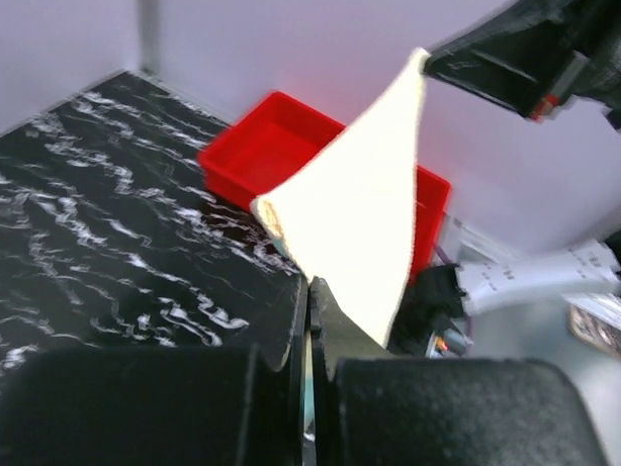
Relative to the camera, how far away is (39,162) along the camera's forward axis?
66.8 centimetres

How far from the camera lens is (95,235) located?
24.32 inches

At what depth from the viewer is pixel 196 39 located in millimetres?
851

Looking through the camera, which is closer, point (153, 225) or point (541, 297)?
point (541, 297)

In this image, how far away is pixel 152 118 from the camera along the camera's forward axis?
0.802 m

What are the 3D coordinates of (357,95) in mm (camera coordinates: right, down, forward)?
(95, -278, 797)

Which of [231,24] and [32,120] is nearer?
[32,120]

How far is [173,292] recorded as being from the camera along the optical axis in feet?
1.958

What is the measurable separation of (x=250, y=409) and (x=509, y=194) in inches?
34.20

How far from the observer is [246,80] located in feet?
2.858

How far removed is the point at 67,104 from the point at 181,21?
0.290 metres

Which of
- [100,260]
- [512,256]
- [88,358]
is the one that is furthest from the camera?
[512,256]

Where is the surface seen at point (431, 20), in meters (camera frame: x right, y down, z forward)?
(0.203, -0.357, 0.656)

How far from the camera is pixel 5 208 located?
60.2 cm

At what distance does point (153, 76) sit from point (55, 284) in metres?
0.585

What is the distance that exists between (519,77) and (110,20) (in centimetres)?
80.4

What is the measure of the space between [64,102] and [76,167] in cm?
17.6

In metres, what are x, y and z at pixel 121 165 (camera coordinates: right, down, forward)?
(-0.341, -0.122, 0.713)

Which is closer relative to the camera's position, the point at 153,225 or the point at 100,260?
the point at 100,260

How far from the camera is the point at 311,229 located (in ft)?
0.484

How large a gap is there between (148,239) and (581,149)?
75.6cm

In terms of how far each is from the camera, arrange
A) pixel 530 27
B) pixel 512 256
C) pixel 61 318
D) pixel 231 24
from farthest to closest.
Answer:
pixel 512 256, pixel 231 24, pixel 61 318, pixel 530 27

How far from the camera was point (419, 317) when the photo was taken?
60.6 cm
